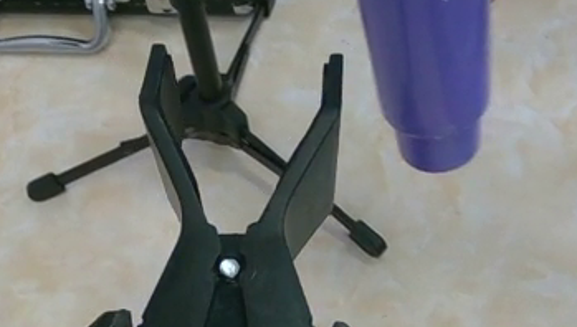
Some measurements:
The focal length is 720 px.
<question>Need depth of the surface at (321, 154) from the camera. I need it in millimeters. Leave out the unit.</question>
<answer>149</answer>
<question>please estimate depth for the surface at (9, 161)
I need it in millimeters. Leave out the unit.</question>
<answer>454</answer>
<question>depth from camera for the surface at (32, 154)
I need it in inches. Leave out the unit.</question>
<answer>17.9</answer>
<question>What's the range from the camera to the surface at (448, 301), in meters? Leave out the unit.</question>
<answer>0.378</answer>
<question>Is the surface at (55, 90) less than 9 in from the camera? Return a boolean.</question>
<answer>false</answer>
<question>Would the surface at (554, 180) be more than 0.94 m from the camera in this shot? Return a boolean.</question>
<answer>false</answer>
